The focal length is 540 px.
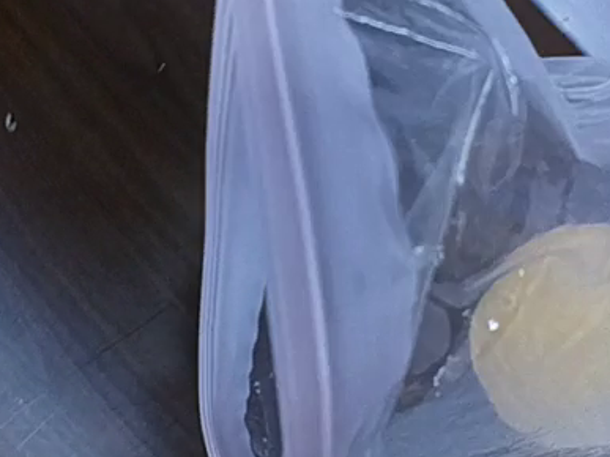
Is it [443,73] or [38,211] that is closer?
[38,211]

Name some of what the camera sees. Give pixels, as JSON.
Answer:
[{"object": "zip-top bag", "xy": [314, 152]}]

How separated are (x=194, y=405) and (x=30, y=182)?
0.569 ft

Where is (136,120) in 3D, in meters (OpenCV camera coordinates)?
(-0.105, -0.067, 0.317)

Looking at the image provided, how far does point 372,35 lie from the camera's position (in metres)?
0.33

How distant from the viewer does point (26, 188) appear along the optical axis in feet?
1.01

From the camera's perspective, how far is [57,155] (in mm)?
311

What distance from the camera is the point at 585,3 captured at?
1.134 feet

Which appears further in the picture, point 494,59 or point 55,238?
point 494,59

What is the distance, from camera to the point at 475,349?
30.5 cm

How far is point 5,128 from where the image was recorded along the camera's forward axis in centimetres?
30.9

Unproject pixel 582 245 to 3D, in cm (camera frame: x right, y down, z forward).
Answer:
(18.6, 1.2, 32.6)

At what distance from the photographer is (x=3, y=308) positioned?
0.30 metres

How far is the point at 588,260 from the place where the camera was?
325 mm

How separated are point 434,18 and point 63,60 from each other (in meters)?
0.25

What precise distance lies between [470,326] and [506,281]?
0.123ft

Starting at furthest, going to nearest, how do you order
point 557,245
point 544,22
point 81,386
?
point 544,22 → point 557,245 → point 81,386

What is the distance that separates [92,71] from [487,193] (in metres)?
0.26
